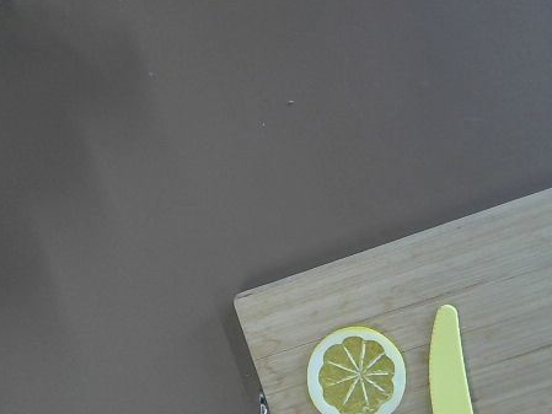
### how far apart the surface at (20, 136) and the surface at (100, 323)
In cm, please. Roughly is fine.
around 13 cm

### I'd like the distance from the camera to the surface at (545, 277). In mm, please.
around 333 mm

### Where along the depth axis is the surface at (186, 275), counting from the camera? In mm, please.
around 359 mm

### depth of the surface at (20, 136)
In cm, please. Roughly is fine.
around 37 cm

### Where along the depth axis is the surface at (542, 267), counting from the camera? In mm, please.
around 333 mm

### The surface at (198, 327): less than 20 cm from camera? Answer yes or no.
no

